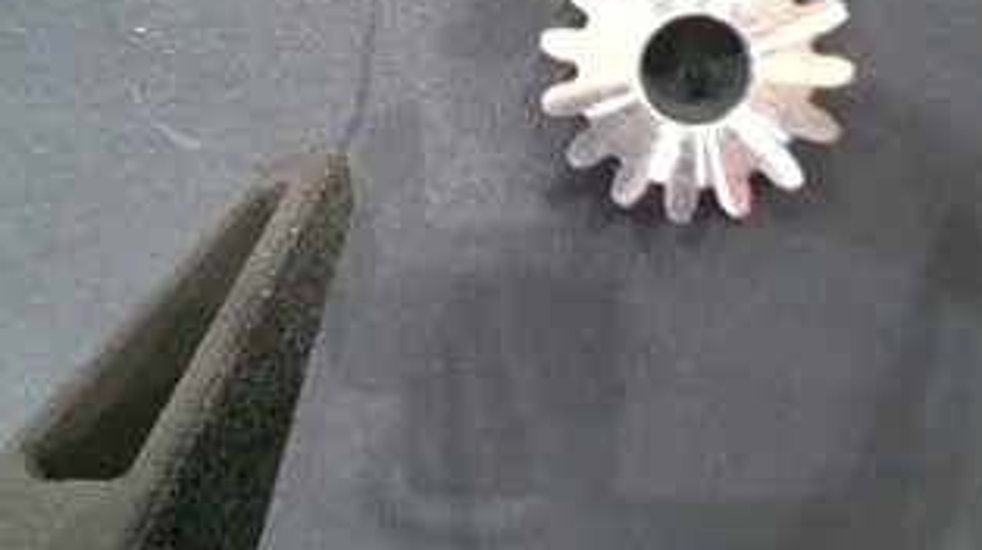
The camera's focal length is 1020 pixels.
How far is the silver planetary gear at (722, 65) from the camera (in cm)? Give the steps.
Real span ≈ 3.8 cm
Endpoints: (577, 65), (852, 65)
Span in the image = 852 - 577 = 275 px
Depth = focal length × real span / span in the image = 1020 × 3.8 / 275 = 14.1 cm
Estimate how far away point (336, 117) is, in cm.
16.5
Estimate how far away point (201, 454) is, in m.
0.082
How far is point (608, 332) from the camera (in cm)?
17.5
